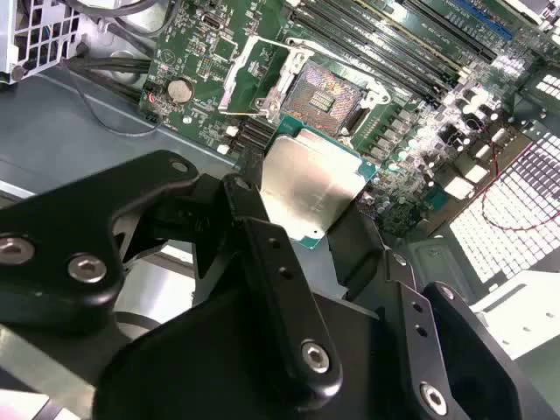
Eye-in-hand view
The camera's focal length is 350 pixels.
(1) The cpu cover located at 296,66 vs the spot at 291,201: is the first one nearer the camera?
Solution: No.
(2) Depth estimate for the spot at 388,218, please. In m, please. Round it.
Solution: About 0.38 m.
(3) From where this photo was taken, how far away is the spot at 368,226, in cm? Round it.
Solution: About 14 cm.
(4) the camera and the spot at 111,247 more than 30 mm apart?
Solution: Yes.
